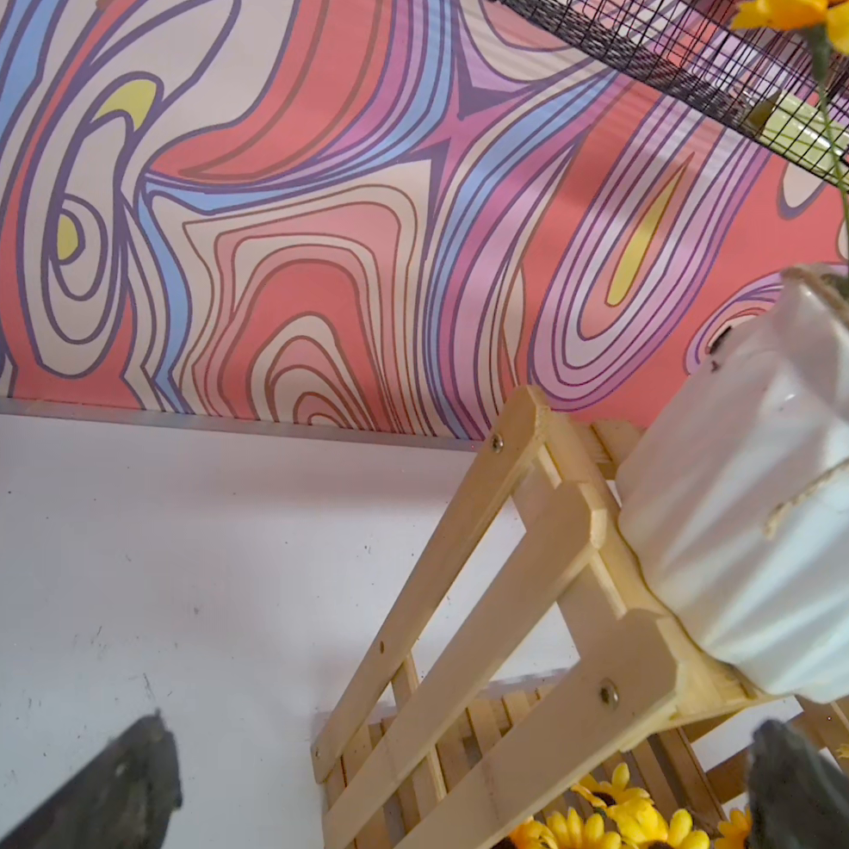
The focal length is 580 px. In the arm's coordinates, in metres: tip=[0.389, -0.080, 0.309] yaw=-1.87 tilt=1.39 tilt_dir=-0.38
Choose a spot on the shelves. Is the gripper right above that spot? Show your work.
Shelves: pixel (647, 658)
Where the gripper would land: below the picture
Error right in the picture ≈ 0.053 m
Error up in the picture ≈ 0.031 m
Picture right, in the arm's axes = (cos(yaw), sin(yaw)) = (cos(-1.87), sin(-1.87)) = (-0.295, -0.956)
Picture up, in the arm's axes = (-sin(yaw), cos(yaw)) = (0.956, -0.295)
Move = error right · picture right + error up · picture up = 0.053 · (-0.295, -0.956) + 0.031 · (0.956, -0.295) = (0.014, -0.060) m
Goal = tip + move = (0.389, -0.080) + (0.014, -0.060) = (0.403, -0.140) m
Distance to move = √(0.014² + (-0.060)²) = 0.062 m
Lined up (within 0.02 m)? 0.062 ≥ 0.02, so no
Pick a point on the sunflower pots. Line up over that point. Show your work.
Sunflower pots: pixel (820, 523)
Where the gripper would land: below the picture
Error right in the picture ≈ 0.074 m
Error up in the picture ≈ 0.044 m
Picture right, in the arm's axes = (cos(yaw), sin(yaw)) = (cos(-1.87), sin(-1.87)) = (-0.295, -0.956)
Picture up, in the arm's axes = (-sin(yaw), cos(yaw)) = (0.956, -0.295)
Move = error right · picture right + error up · picture up = 0.074 · (-0.295, -0.956) + 0.044 · (0.956, -0.295) = (0.020, -0.084) m
Goal = tip + move = (0.389, -0.080) + (0.020, -0.084) = (0.409, -0.164) m
Distance to move = √(0.020² + (-0.084)²) = 0.086 m
Lined up to begin with (within 0.02 m)? 0.086 ≥ 0.02, so no
